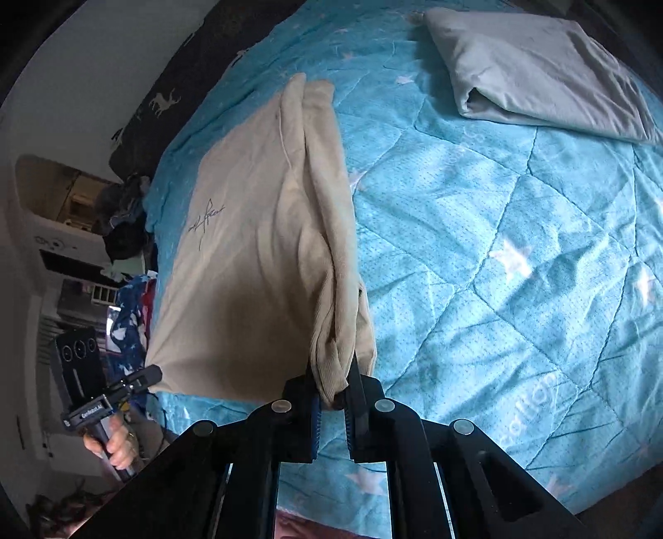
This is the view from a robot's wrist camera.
Report the depth value at the point at (368, 396). [meters]
0.085 metres
depth check: the cream garment located at (249, 232) beyond the turquoise quilt located at (497, 248)? Answer yes or no.
yes
Do you think the point at (303, 104) or the point at (422, 223) is closer to the camera?
the point at (422, 223)
Ranking the point at (116, 244) and the point at (213, 249) by distance from the camera, which comes out farther?
the point at (116, 244)
Give me the direct distance from the turquoise quilt located at (497, 248) to the point at (449, 369). [meters]
0.069 metres
What's the camera's distance to the point at (451, 232) in meters?
0.129 metres
